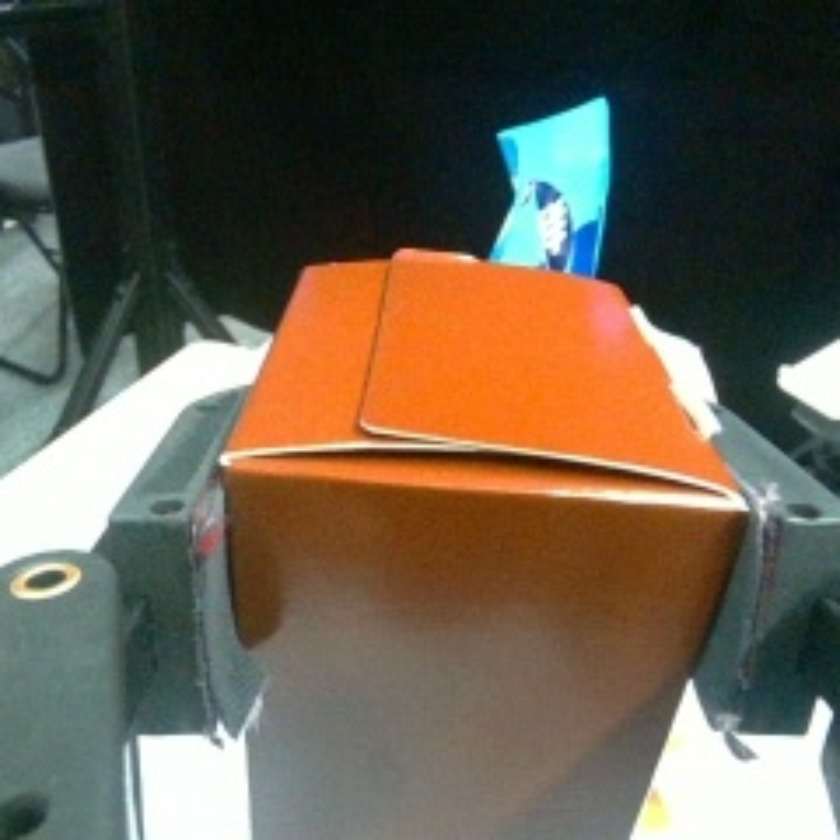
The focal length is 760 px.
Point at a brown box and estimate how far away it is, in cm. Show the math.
Location: (488, 505)
Endpoints: (232, 545), (736, 545)
Apparent size = 736 − 232 = 504 px
True size ≈ 5.2 cm
Distance from the camera = focal length × true size ÷ apparent size = 760 × 5.2 ÷ 504 = 7.8 cm
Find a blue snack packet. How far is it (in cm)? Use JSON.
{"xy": [554, 148], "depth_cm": 32.7}
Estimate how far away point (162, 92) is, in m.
1.46
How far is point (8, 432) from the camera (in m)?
1.58
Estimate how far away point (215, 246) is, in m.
1.59
